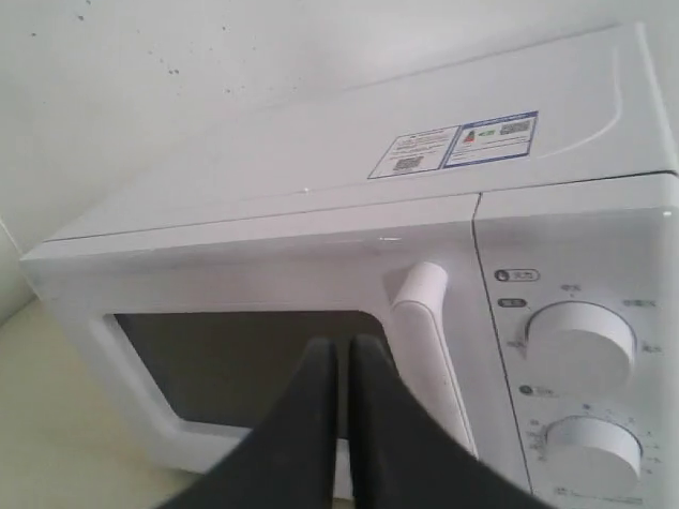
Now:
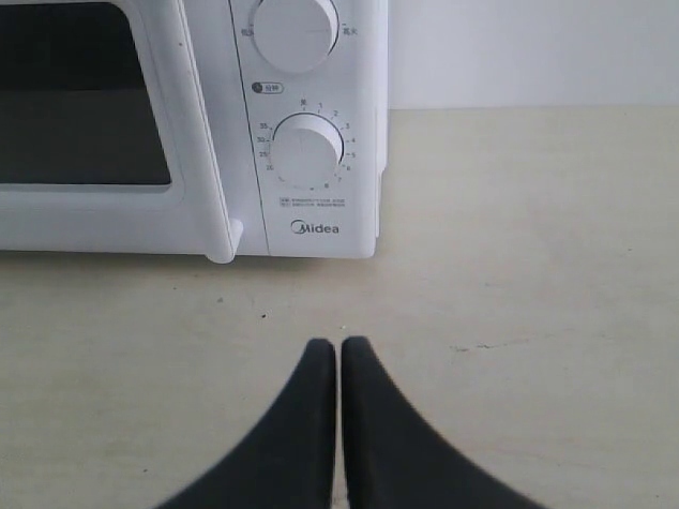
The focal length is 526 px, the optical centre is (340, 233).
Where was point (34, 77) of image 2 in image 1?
[294, 361]
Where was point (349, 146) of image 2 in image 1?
[650, 451]
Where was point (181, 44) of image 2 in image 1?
[445, 378]
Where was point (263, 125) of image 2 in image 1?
[534, 422]
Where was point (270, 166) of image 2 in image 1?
[542, 457]
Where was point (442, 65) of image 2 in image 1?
out of view
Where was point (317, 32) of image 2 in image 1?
[611, 363]
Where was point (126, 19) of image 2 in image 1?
[380, 324]
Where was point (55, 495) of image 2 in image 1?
out of view
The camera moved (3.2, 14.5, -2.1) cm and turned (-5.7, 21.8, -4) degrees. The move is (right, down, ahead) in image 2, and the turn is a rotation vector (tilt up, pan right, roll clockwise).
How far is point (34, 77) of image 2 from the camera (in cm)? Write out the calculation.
Same point in image 1: (294, 361)
Lens distortion: small
Without the rotation = (294, 361) rotated by (5.7, -21.8, 4) degrees = (69, 306)
Disparity in y = 306 - 77 = 229 px
Pixels from centre = 306 - 233 = 73 px
Depth = (focal length * move down - pixels from centre * move ahead) / disparity = (526 * 14.5 - 73 * (-2.1)) / 229 = (7627 - (-153.3)) / 229 = 7780.3 / 229 = 34.0 cm
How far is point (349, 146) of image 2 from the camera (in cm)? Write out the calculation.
Same point in image 1: (650, 451)
Lens distortion: small
Without the rotation = (650, 451) rotated by (5.7, -21.8, 4) degrees = (404, 380)
Disparity in y = 380 - 146 = 234 px
Pixels from centre = 380 - 233 = 147 px
Depth = (focal length * move down - pixels from centre * move ahead) / disparity = (526 * 14.5 - 147 * (-2.1)) / 234 = (7627 - (-308.7)) / 234 = 7935.7 / 234 = 33.9 cm
